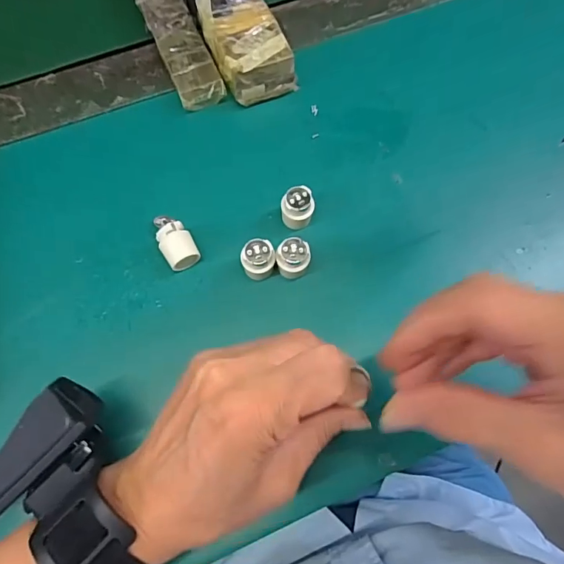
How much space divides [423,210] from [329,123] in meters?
0.097

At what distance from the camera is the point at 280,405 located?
173 millimetres

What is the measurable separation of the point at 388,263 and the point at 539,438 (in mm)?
158

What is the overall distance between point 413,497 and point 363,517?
0.248 feet

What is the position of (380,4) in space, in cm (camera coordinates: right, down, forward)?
(8.2, -23.2, 36.6)

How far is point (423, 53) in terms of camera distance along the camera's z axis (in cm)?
34.4

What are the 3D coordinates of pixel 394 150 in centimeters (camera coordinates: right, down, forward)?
(8.3, -9.6, 32.0)

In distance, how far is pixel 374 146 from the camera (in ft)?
1.057

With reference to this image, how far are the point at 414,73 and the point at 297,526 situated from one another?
1.250ft

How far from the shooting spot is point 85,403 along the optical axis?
215 mm

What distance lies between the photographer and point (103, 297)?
11.07 inches

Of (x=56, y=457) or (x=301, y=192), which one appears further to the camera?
(x=301, y=192)

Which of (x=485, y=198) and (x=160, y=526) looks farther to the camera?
(x=485, y=198)

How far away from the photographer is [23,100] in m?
0.325

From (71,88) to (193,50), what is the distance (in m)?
0.097

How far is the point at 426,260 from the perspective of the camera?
0.980 feet

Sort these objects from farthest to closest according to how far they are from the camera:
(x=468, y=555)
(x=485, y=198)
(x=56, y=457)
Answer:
(x=485, y=198) → (x=468, y=555) → (x=56, y=457)

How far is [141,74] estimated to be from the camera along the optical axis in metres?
0.338

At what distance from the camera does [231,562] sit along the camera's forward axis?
14.84 inches

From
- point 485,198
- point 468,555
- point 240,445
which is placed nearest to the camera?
point 240,445

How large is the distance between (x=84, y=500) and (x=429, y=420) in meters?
0.148

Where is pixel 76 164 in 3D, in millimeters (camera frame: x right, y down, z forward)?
(-145, -83, 310)

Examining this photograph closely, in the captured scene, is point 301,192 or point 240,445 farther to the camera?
point 301,192
